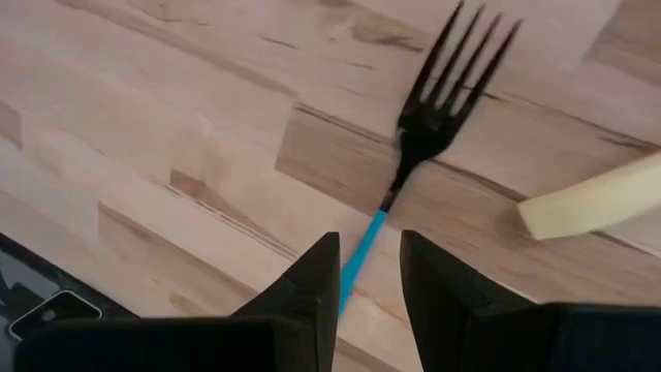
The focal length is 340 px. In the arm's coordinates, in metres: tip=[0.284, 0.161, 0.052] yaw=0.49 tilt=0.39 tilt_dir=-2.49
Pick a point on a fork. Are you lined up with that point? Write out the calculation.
Fork: at (425, 126)
Spot straight below the gripper: (405, 178)
Offset right in the image ~ 0.007 m
Offset up in the image ~ 0.026 m
Image right, in the arm's axes = (cos(yaw), sin(yaw)) = (cos(0.49), sin(0.49)) = (0.882, 0.471)
Image up, in the arm's axes = (-sin(yaw), cos(yaw)) = (-0.471, 0.882)
Move = offset right * image right + offset up * image up = 0.007 * (0.882, 0.471) + 0.026 * (-0.471, 0.882) = (-0.006, 0.026) m
Target = tip + move = (0.284, 0.161) + (-0.006, 0.026) = (0.278, 0.187) m
Length of the move = sqrt((-0.006)**2 + 0.026**2) = 0.027 m
Lined up (within 0.02 m)? 0.027 >= 0.02, so no
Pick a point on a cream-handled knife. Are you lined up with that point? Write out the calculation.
Cream-handled knife: at (594, 196)
Spot straight below the gripper: (405, 178)
Offset right in the image ~ 0.075 m
Offset up in the image ~ 0.005 m (measured parallel to the ground, though from here the point appears below the landing spot)
Image right, in the arm's axes = (cos(yaw), sin(yaw)) = (cos(0.49), sin(0.49)) = (0.882, 0.471)
Image up, in the arm's axes = (-sin(yaw), cos(yaw)) = (-0.471, 0.882)
Move = offset right * image right + offset up * image up = 0.075 * (0.882, 0.471) + 0.005 * (-0.471, 0.882) = (0.064, 0.040) m
Target = tip + move = (0.284, 0.161) + (0.064, 0.040) = (0.348, 0.201) m
Length of the move = sqrt(0.064**2 + 0.040**2) = 0.075 m
Lined up (within 0.02 m)? 0.075 >= 0.02, so no
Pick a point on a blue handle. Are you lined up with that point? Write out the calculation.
Blue handle: at (364, 253)
Spot straight below the gripper: (405, 178)
Offset right in the image ~ -0.018 m
Offset up in the image ~ -0.046 m
Image right, in the arm's axes = (cos(yaw), sin(yaw)) = (cos(0.49), sin(0.49)) = (0.882, 0.471)
Image up, in the arm's axes = (-sin(yaw), cos(yaw)) = (-0.471, 0.882)
Move = offset right * image right + offset up * image up = -0.018 * (0.882, 0.471) + (-0.046) * (-0.471, 0.882) = (0.006, -0.049) m
Target = tip + move = (0.284, 0.161) + (0.006, -0.049) = (0.290, 0.112) m
Length of the move = sqrt(0.006**2 + (-0.049)**2) = 0.049 m
Lined up (within 0.02 m)? 0.049 >= 0.02, so no
